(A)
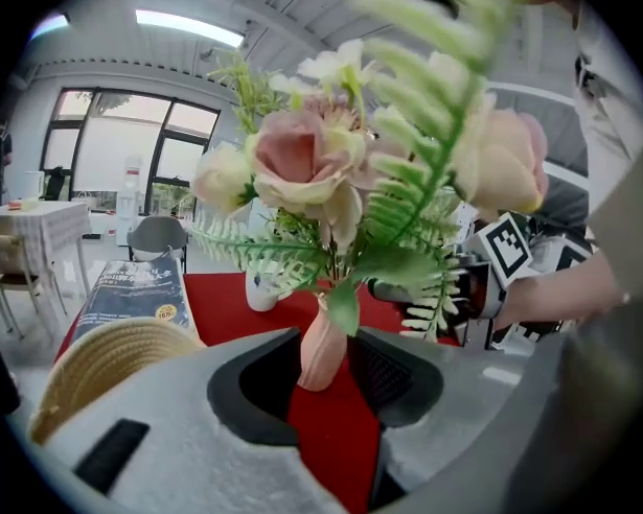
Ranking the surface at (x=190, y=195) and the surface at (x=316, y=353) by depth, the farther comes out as the surface at (x=190, y=195).
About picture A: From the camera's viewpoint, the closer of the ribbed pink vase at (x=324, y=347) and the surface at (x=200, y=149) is the ribbed pink vase at (x=324, y=347).
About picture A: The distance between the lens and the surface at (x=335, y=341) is 0.17 m.
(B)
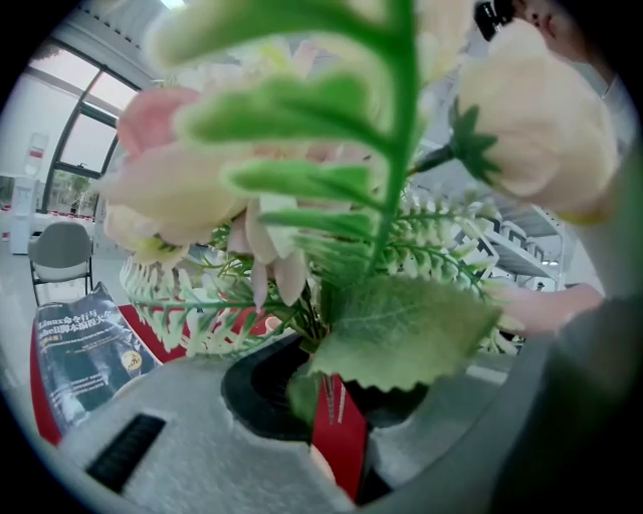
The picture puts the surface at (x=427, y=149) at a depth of 0.73 m.
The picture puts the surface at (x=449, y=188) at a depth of 0.99 m.
